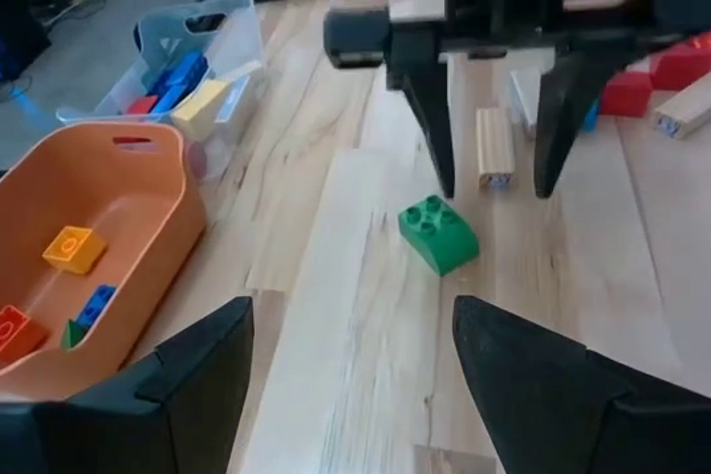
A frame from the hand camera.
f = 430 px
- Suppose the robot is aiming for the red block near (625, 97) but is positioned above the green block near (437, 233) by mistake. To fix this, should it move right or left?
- Right.
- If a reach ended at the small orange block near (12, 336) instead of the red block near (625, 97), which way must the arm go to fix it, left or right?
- Right.
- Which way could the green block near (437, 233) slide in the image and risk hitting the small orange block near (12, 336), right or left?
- Left.
